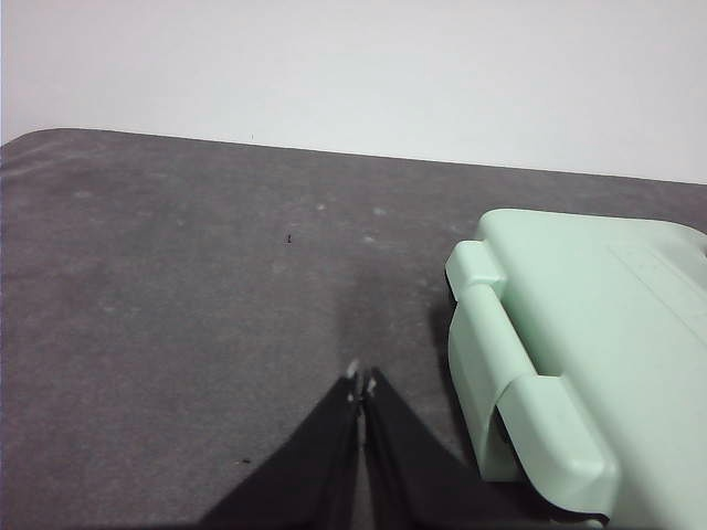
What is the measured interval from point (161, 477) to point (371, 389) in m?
0.180

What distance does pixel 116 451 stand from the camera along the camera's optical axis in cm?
24.8

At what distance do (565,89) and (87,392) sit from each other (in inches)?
26.25

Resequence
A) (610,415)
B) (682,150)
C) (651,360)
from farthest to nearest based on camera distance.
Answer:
(682,150) → (651,360) → (610,415)

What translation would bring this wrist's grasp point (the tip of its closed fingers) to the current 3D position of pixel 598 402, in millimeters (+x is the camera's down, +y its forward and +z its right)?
(23, 70, 90)

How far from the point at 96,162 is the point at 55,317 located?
297 mm

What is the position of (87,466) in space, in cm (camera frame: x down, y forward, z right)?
(9.5, 23.9, -13.0)

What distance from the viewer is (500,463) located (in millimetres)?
238

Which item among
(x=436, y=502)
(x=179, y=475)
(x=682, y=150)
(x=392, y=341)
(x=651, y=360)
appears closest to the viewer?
(x=436, y=502)

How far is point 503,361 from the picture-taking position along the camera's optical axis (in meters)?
0.229

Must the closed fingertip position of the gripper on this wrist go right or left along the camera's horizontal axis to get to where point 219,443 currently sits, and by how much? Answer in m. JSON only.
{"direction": "left", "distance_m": 0.074}

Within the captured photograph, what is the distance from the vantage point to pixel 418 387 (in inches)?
12.27

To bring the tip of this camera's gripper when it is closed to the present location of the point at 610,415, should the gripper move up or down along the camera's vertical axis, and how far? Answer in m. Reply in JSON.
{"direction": "down", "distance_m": 0.026}

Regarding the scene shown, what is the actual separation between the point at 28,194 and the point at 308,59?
356mm

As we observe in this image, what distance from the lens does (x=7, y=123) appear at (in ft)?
2.140

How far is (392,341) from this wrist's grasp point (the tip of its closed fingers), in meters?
0.227

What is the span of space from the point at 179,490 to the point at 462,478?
20.1 cm

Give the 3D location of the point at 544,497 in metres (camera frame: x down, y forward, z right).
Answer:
(0.083, 0.181, 0.065)

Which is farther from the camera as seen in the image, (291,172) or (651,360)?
(291,172)

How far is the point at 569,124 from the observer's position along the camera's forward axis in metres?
0.711

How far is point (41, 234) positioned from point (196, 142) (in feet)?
0.956

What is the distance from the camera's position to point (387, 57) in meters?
0.647

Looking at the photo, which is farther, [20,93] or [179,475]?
[20,93]

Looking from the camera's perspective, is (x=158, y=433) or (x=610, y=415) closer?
(x=610, y=415)

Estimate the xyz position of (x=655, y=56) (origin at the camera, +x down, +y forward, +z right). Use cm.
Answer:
(-27.9, 67.2, 39.2)

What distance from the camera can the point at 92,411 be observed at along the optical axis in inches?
10.52

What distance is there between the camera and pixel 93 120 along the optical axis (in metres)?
0.659
